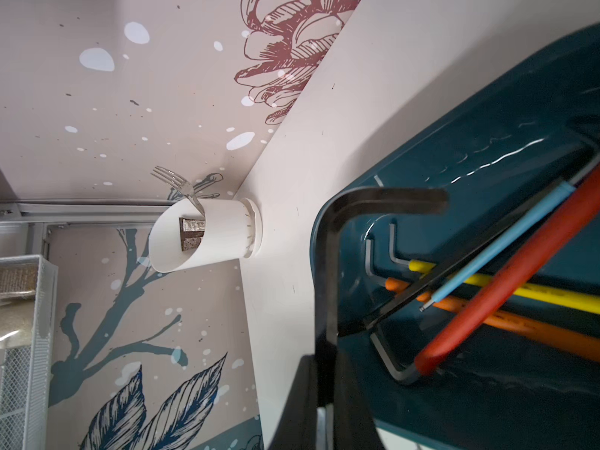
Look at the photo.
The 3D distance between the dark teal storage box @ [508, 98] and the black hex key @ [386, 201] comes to 9.8 cm.
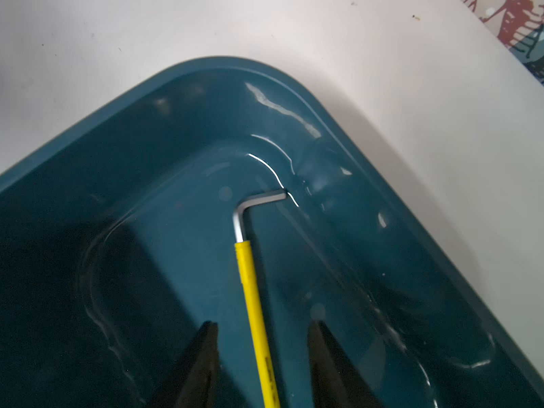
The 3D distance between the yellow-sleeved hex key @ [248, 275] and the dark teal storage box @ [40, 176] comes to 10.4 cm.
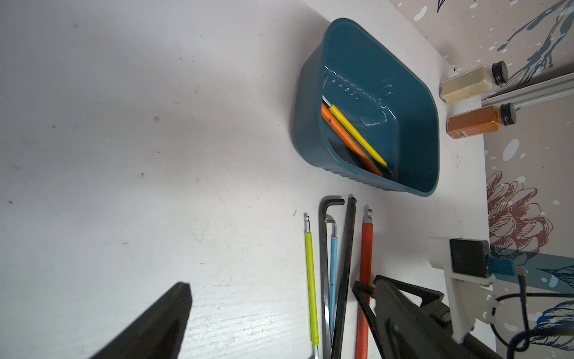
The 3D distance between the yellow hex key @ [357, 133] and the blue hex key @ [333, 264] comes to 17.2 cm.
